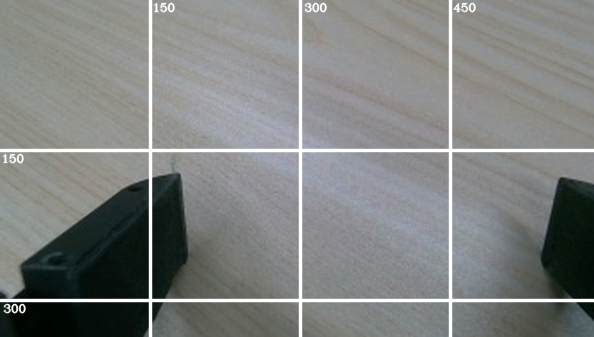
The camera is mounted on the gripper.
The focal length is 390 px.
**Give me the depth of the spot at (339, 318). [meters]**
0.093 m.

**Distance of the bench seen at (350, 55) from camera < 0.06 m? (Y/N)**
N.

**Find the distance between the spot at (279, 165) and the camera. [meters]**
0.112 m.

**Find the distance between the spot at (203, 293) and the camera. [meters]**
0.097 m.

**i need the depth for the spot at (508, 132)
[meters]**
0.112 m.

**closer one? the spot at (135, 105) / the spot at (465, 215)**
The spot at (465, 215).

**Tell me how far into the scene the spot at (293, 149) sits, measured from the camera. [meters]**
0.114 m.

